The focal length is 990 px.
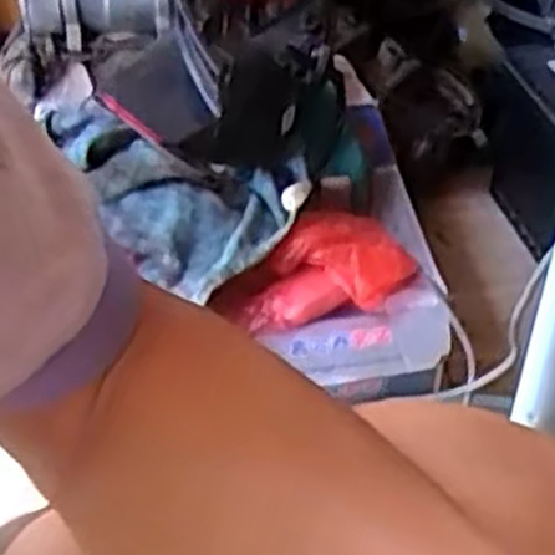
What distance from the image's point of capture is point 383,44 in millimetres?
1110

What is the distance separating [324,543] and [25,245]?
112mm

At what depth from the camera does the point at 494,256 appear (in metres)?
1.076

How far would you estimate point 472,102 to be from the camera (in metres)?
1.177

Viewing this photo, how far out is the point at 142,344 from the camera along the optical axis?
1.024 feet

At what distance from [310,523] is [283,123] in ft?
2.141

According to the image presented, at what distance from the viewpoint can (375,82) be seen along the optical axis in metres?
1.120

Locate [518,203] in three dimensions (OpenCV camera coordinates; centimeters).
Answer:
(28.2, -8.6, 113.8)

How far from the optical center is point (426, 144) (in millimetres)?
1105

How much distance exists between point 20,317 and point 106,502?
0.072 metres

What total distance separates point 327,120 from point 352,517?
702 millimetres

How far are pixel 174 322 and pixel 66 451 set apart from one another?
58 mm

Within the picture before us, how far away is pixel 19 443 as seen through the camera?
1.150ft

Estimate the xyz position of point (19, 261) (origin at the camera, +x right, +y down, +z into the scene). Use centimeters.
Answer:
(-7.0, -0.5, 27.3)

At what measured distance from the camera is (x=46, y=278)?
27.7cm

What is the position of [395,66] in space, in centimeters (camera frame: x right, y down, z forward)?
(13.6, -24.3, 111.7)

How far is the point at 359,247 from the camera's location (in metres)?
0.876

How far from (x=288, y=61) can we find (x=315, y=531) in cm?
67.9
